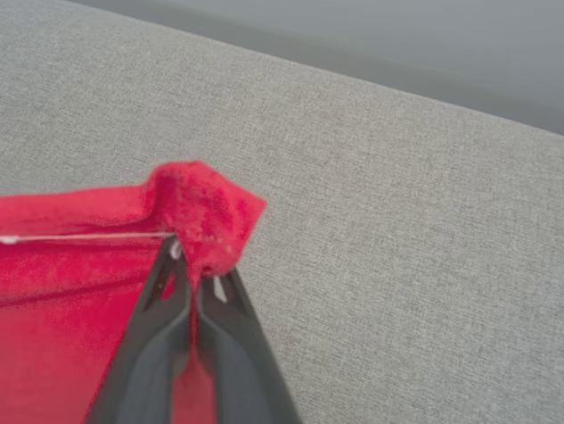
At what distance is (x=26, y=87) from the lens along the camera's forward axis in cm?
29.4

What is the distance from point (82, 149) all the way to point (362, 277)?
19.8cm

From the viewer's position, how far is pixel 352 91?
1.122 ft

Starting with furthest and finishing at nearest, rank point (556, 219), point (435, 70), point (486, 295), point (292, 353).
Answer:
point (435, 70) → point (556, 219) → point (486, 295) → point (292, 353)

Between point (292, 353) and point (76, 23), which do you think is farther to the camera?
point (76, 23)

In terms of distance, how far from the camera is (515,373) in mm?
270

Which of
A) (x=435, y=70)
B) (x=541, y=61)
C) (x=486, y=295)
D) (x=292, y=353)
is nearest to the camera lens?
(x=292, y=353)

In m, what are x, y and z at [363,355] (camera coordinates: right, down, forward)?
(0.043, 0.079, 0.259)

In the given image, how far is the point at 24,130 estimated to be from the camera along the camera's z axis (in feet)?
0.91

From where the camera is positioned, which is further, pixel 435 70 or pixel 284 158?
pixel 435 70

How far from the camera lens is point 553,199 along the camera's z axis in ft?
1.06

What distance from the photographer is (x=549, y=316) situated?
287 mm

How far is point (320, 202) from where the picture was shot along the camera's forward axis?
0.29m

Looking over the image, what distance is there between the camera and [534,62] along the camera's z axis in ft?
1.58

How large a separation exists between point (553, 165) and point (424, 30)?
216 millimetres

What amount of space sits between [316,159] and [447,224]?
89 millimetres

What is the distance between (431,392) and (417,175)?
0.13 m

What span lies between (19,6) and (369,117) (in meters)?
0.31

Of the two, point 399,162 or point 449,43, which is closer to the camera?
point 399,162

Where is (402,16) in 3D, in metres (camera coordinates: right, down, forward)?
(0.120, -0.200, 0.480)

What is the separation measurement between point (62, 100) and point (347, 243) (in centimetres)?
22.2

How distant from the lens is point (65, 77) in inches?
11.96

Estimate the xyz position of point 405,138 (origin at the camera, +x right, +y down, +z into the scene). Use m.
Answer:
(0.082, -0.050, 0.327)
